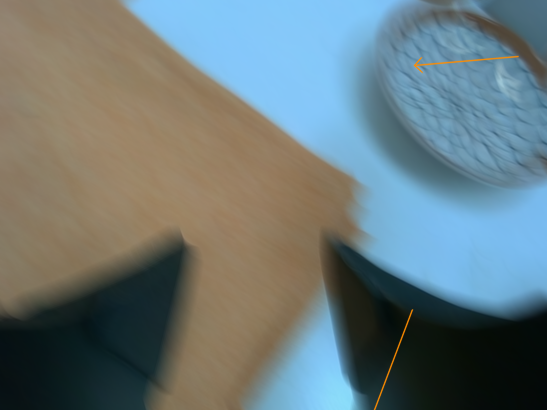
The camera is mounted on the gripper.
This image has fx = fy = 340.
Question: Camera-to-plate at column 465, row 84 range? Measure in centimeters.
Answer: Roughly 37.3 centimetres

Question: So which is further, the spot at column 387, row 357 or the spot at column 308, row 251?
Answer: The spot at column 308, row 251

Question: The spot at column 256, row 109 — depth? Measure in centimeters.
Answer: Roughly 28.6 centimetres

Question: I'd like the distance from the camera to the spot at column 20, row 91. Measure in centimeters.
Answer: Roughly 24.9 centimetres

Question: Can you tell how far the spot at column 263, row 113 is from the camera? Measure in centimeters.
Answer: Roughly 30.2 centimetres

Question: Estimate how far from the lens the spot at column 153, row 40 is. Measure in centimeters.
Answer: Roughly 28.6 centimetres

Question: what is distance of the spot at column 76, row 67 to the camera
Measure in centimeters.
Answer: Roughly 26.5 centimetres

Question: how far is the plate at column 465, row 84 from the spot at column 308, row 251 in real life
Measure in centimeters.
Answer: Roughly 28.3 centimetres

